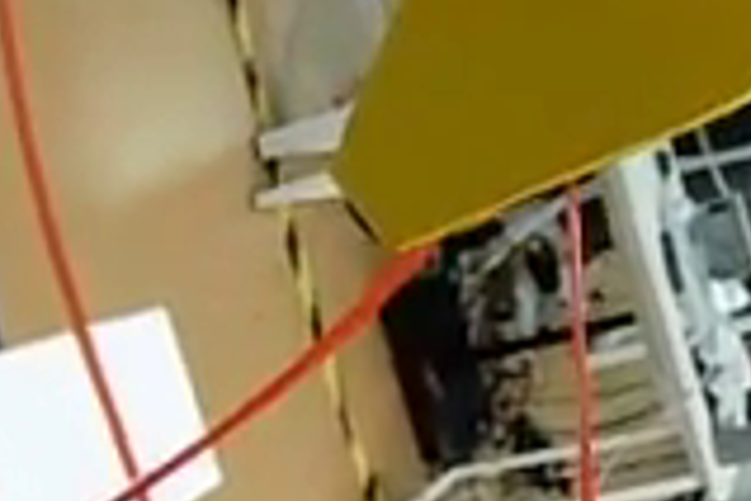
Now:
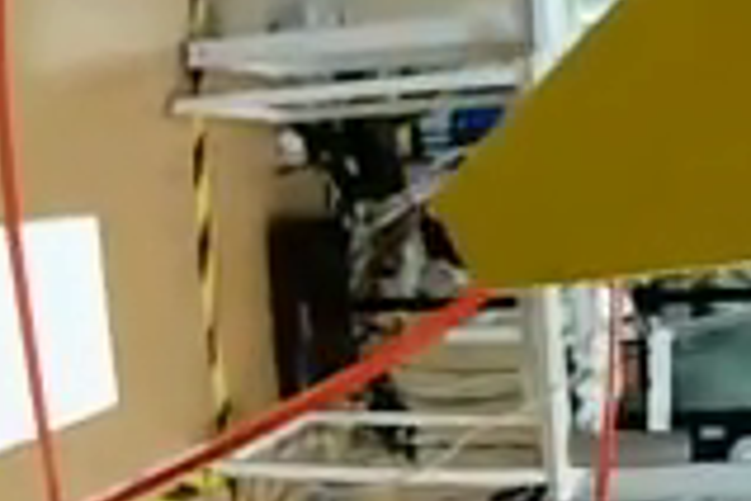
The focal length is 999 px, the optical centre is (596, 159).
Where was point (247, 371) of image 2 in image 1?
[385, 440]
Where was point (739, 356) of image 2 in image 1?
out of view
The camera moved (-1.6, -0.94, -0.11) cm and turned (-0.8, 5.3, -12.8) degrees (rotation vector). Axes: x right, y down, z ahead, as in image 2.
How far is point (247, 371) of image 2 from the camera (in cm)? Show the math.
Same point in image 1: (385, 440)
Lens distortion: too large to triangulate
Depth by eye ≈ 204.7 cm
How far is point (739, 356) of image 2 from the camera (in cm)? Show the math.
Same point in image 1: out of view, so can't triangulate
Depth by eye ≈ 596.3 cm
